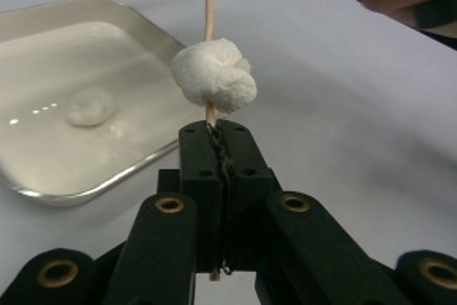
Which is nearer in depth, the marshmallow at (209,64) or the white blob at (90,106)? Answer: The marshmallow
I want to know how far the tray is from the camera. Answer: 22.1 cm
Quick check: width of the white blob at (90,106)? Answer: 2.8 cm
